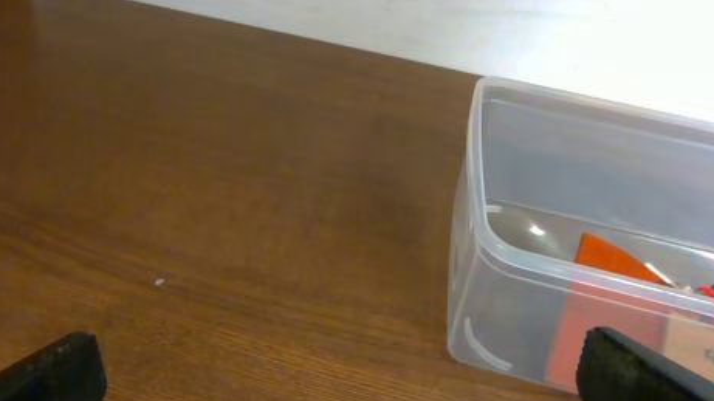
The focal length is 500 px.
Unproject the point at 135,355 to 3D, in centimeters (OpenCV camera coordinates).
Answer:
(-11.6, 8.1, 26.2)

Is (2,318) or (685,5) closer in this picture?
(2,318)

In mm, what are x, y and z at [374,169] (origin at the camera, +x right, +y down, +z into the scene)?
(14, -26, 419)

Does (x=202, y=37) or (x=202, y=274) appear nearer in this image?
(x=202, y=274)

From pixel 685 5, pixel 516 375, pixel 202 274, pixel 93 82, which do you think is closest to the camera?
pixel 516 375

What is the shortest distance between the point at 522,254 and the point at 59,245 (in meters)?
0.274

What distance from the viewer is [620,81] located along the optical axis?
0.579 metres

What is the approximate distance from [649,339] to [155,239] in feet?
0.927

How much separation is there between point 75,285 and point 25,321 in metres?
0.031

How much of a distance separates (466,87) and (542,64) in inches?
3.95

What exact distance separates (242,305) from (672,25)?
532 millimetres

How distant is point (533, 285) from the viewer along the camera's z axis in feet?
0.734

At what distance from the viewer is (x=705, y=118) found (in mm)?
583

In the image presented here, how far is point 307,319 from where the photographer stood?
294mm

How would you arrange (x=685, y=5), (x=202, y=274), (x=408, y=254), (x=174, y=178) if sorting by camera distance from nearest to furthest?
1. (x=202, y=274)
2. (x=408, y=254)
3. (x=174, y=178)
4. (x=685, y=5)

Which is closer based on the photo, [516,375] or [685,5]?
[516,375]

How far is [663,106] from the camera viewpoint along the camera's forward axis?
58.4cm

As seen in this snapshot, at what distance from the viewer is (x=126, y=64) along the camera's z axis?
50.7cm

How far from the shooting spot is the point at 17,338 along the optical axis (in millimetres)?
260

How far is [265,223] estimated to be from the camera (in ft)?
1.154

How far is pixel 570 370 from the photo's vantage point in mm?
263

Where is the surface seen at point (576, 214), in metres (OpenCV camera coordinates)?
(0.176, 0.011, 0.407)
